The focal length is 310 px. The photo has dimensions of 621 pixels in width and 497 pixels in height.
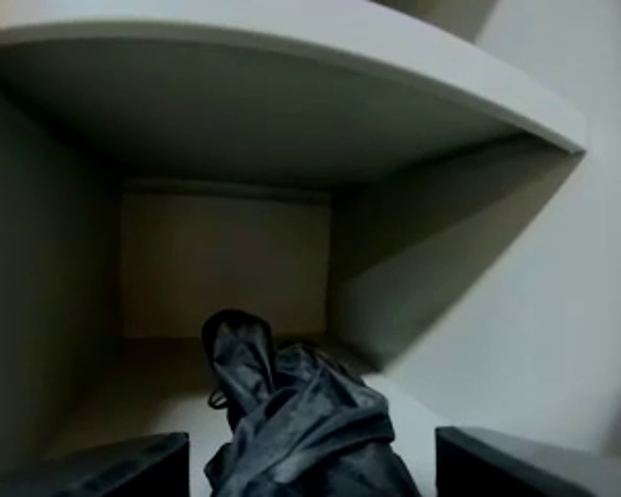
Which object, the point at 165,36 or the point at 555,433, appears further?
the point at 555,433

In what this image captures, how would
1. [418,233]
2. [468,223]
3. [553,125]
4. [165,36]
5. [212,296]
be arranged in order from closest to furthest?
[165,36], [553,125], [468,223], [418,233], [212,296]

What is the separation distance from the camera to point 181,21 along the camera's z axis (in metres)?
0.073

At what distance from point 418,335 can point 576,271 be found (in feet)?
0.495

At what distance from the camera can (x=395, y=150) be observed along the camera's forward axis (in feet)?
0.729

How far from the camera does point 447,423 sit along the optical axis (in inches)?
8.69

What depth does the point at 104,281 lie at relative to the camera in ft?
0.976

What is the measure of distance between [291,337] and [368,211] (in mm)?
208

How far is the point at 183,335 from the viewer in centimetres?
39.2

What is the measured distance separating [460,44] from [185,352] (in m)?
0.367

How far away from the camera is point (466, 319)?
21.7cm

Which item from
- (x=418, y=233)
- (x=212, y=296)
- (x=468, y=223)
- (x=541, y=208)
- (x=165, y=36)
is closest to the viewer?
(x=165, y=36)

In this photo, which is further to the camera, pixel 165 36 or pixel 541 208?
pixel 541 208

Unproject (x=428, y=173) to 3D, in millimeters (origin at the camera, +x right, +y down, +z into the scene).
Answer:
(103, -66, 263)

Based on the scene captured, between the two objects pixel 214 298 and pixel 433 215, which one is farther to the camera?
pixel 214 298

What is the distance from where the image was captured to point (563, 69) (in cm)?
14.5

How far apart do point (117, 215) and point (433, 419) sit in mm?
393

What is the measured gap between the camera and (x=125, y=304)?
362mm

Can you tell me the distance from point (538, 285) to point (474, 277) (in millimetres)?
52

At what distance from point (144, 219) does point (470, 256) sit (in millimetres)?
362

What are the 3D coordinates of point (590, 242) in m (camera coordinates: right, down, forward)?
(0.149, -0.005, 0.135)

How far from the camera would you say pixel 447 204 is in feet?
0.791

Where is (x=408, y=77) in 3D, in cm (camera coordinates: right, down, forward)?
(3.4, -6.0, 10.1)
